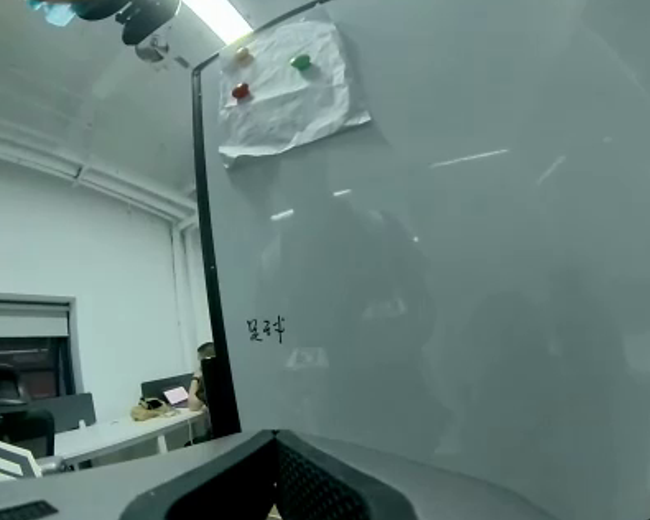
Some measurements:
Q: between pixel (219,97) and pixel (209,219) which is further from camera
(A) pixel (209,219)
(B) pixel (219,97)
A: (B) pixel (219,97)
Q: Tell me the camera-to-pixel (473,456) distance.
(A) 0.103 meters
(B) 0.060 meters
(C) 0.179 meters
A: (C) 0.179 meters
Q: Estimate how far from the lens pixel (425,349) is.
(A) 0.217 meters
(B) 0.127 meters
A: (A) 0.217 meters
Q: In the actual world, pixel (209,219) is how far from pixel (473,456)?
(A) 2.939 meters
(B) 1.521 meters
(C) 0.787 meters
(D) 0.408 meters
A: (D) 0.408 meters
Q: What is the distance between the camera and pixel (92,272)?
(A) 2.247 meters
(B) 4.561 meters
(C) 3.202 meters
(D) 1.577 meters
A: (D) 1.577 meters
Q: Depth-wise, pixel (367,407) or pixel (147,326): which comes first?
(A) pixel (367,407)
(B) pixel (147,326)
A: (A) pixel (367,407)
